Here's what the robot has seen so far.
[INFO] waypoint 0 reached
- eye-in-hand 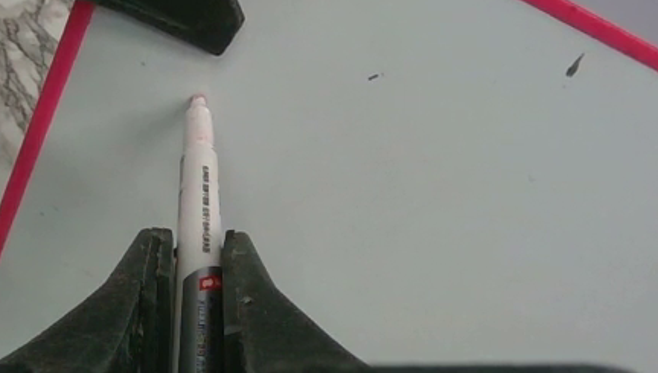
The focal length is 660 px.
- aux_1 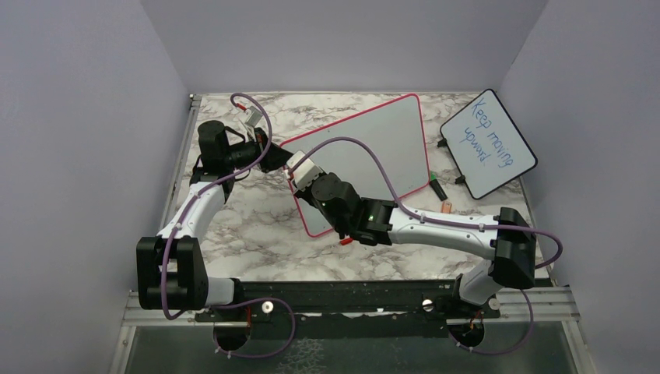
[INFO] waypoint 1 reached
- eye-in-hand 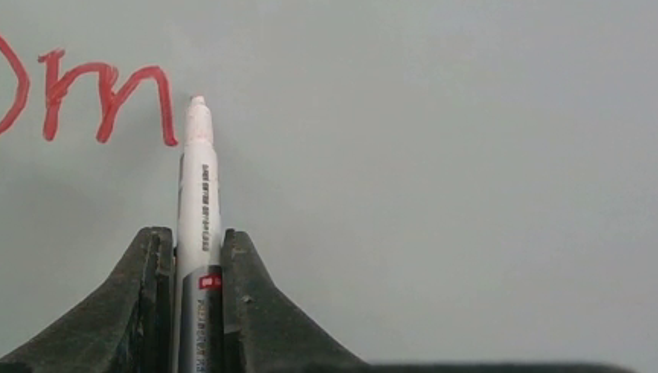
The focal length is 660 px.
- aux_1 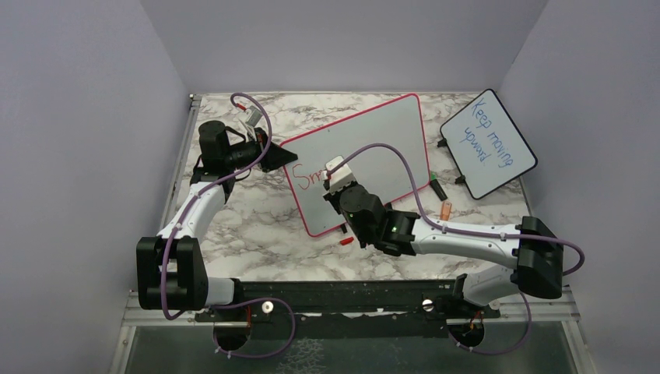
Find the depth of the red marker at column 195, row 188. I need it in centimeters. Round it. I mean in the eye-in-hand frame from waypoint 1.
That's 15 centimetres.

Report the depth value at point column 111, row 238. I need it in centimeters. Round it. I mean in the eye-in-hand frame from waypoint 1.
Its depth is about 23 centimetres.

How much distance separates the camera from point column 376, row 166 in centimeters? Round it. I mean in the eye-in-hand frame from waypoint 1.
Close to 24 centimetres.

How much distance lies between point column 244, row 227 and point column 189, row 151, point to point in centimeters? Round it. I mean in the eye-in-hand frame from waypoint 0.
Around 6 centimetres, point to point.

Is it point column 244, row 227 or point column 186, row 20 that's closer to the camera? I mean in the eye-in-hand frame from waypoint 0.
It's point column 186, row 20.

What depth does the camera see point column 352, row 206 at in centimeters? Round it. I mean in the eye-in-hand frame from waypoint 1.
Estimated at 24 centimetres.

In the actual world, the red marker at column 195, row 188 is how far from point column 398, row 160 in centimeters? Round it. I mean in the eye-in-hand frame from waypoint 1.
Just about 10 centimetres.

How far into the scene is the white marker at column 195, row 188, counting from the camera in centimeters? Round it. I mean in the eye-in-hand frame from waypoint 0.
Its depth is about 15 centimetres.

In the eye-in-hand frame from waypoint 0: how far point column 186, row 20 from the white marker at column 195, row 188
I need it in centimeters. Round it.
Around 5 centimetres.

